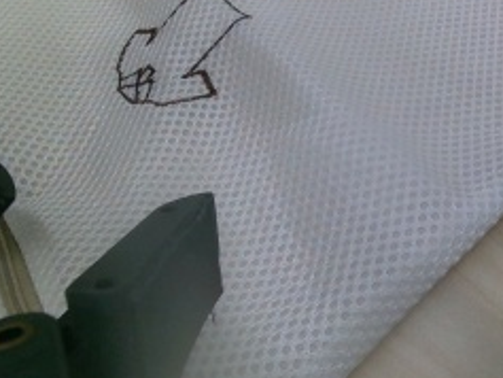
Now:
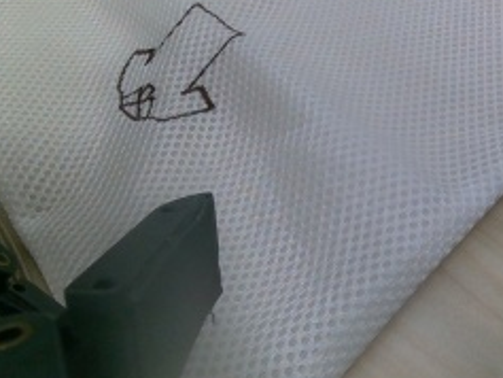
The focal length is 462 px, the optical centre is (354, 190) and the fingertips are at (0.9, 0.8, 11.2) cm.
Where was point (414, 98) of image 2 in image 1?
[427, 93]
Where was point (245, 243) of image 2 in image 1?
[241, 239]
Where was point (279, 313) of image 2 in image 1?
[272, 317]
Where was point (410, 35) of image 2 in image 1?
[426, 24]
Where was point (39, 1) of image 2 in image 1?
out of view
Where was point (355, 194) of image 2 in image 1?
[361, 193]
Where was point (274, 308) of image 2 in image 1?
[268, 312]
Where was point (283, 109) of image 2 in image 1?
[288, 98]
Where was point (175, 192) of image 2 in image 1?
[170, 181]
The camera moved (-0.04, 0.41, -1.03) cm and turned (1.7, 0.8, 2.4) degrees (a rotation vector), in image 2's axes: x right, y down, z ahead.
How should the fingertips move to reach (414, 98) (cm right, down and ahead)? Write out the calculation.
In image 1: (427, 93)
Lens distortion: small
Without the rotation = (427, 93) rotated by (-1.7, -0.8, -2.4) degrees = (416, 105)
Disparity in y = 105 - 98 = 7 px, too small to triangulate
Depth ~ 19.1 cm
Right of the camera = (x - centre x) * depth / focal length = (414 - 354) * 19.1 / 462 = 2.5 cm
Down from the camera = (y - centre y) * depth / focal length = (98 - 190) * 19.1 / 462 = -3.8 cm
From the fingertips = (right, down, depth) - fingertips = (2.5, -3.8, 19.1) - (0.9, 0.8, 11.2) = (1.6, -4.6, 7.9) cm
If I closed now, would that point be between the fingertips? no
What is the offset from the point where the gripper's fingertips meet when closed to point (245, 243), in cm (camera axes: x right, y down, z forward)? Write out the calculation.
In image 1: (241, 239)
Lens distortion: small
Without the rotation = (241, 239) rotated by (-1.7, -0.8, -2.4) degrees = (236, 258)
Disparity in y = 258 - 243 = 15 px
Pixels from centre = 258 - 190 = 68 px
Depth = (focal length * move down - pixels from centre * move ahead) / disparity = (462 * 0.41 - 68 * (-1.03)) / 15 = (189.42 - (-70.04)) / 15 = 259.46 / 15 = 17.3 cm
Right of the camera = (x - centre x) * depth / focal length = (245 - 354) * 17.3 / 462 = -4.1 cm
Down from the camera = (y - centre y) * depth / focal length = (243 - 190) * 17.3 / 462 = 2.0 cm
From the fingertips = (right, down, depth) - fingertips = (-4.1, 2.0, 17.3) - (0.9, 0.8, 11.2) = (-5.0, 1.2, 6.1) cm
If I closed now, would that point be between the fingertips? no
